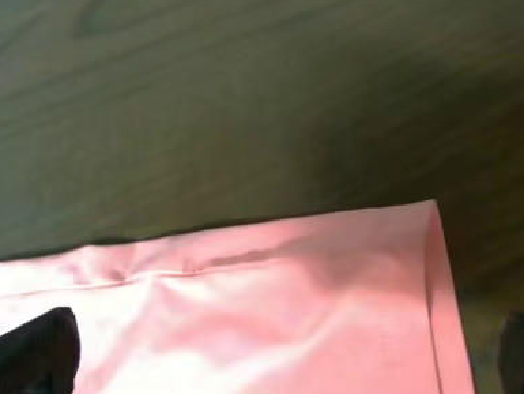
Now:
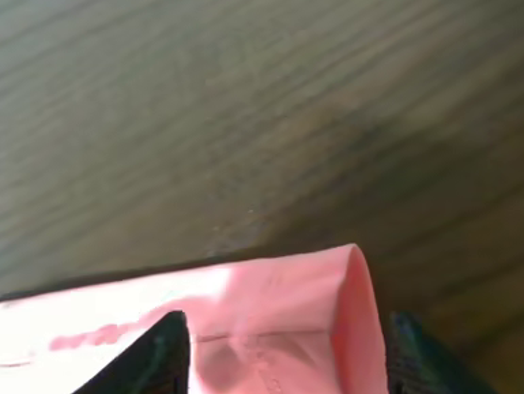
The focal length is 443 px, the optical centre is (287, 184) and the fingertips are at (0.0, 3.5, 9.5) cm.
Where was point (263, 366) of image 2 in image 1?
[376, 269]
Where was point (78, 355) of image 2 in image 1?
[235, 269]
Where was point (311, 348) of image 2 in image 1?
[410, 259]
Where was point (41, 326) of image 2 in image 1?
[201, 251]
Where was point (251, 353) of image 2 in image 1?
[368, 262]
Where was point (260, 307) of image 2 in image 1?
[373, 236]
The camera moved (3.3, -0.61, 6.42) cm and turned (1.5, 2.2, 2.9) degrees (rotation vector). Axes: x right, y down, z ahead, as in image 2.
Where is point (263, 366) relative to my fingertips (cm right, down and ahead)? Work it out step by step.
In image 1: (376, 269)
Lens distortion: small
Corrected for the turn = (376, 269) rotated by (-1.5, -2.2, -2.9) degrees = (363, 276)
Disparity in x = 363 - 263 = 100 px
Pixels from centre = 363 - 287 = 76 px
Depth = (focal length · move right - pixels from centre · move ahead) / disparity = (443 · 3.3 - 76 · 6.42) / 100 = (1461.9 - 487.92) / 100 = 973.98 / 100 = 9.7 cm
Right of the camera = (x - centre x) · depth / focal length = (263 - 287) · 9.7 / 443 = -0.5 cm
Down from the camera = (y - centre y) · depth / focal length = (366 - 184) · 9.7 / 443 = 4.0 cm
From the fingertips = (right, down, depth) - fingertips = (-0.5, 4.0, 9.7) - (0.0, 3.5, 9.5) = (-0.5, 0.5, 0.2) cm
Is that point where the fingertips would close? yes
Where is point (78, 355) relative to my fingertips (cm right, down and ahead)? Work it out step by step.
In image 1: (235, 269)
Lens distortion: small
Corrected for the turn = (235, 269) rotated by (-1.5, -2.2, -2.9) degrees = (222, 285)
Disparity in x = 222 - 78 = 144 px
Pixels from centre = 222 - 287 = -65 px
Depth = (focal length · move right - pixels from centre · move ahead) / disparity = (443 · 3.3 - (-65) · 6.42) / 144 = (1461.9 - (-417.3)) / 144 = 1879.2 / 144 = 13.1 cm
Right of the camera = (x - centre x) · depth / focal length = (78 - 287) · 13.1 / 443 = -6.2 cm
Down from the camera = (y - centre y) · depth / focal length = (355 - 184) · 13.1 / 443 = 5.1 cm
From the fingertips = (right, down, depth) - fingertips = (-6.2, 5.1, 13.1) - (0.0, 3.5, 9.5) = (-6.2, 1.6, 3.6) cm
Is that point where the fingertips would close? no
